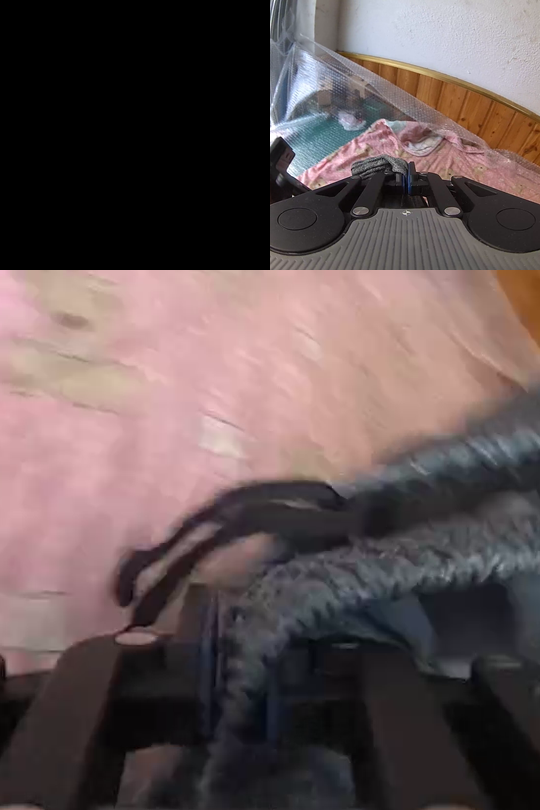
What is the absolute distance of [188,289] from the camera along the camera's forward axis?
11.46 inches

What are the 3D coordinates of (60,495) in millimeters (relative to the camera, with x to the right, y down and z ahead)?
(-61, -12, 209)

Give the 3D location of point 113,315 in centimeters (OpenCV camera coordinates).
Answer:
(-5.5, -7.8, 24.5)

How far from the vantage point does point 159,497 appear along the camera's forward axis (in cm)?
24.9

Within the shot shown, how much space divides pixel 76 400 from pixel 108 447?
0.063 ft

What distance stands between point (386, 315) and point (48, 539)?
1.303 ft

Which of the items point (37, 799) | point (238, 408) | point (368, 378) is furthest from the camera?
point (368, 378)

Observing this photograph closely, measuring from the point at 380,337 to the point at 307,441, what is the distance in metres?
0.18

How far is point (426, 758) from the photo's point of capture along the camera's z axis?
0.245 feet

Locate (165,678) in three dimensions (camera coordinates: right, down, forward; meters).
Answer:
(-0.014, 0.019, 0.100)

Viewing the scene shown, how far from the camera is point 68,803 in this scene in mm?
65

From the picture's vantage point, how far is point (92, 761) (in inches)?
2.90

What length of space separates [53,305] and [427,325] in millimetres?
488

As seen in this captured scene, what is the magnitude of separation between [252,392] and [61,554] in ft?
0.48

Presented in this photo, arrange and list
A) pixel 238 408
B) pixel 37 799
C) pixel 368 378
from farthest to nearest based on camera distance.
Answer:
pixel 368 378 > pixel 238 408 > pixel 37 799

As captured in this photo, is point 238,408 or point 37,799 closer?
point 37,799

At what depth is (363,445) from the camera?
42.8cm

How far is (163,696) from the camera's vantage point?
0.10 metres

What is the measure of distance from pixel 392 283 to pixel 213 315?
30.9cm

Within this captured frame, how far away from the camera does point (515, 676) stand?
90 millimetres

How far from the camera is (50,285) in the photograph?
0.713 ft
